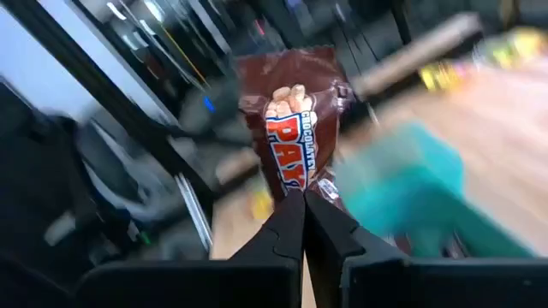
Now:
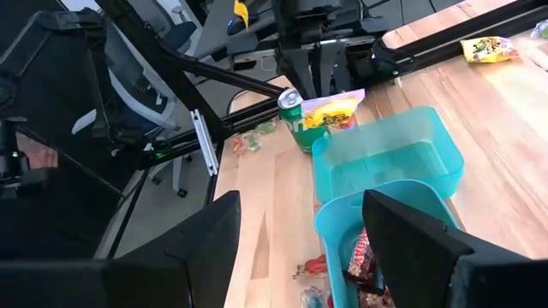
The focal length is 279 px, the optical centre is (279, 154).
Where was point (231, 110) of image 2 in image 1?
[217, 176]
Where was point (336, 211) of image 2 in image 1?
hidden
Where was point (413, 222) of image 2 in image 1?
on the gripper
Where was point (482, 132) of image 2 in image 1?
[468, 142]
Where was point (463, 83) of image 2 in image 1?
[435, 108]
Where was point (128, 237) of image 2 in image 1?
out of view
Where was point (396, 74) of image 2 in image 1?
[371, 113]
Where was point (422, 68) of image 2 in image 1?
[393, 105]
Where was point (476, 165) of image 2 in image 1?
[475, 171]
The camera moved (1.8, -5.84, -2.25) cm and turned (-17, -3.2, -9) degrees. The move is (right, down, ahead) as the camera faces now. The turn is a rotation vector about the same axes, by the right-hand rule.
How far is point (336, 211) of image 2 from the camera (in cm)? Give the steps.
In image 1: hidden, so can't triangulate
Depth ≈ 36.0 cm
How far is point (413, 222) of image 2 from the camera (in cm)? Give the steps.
In image 1: it moves with the camera, so can't triangulate
Depth ≈ 7.5 cm
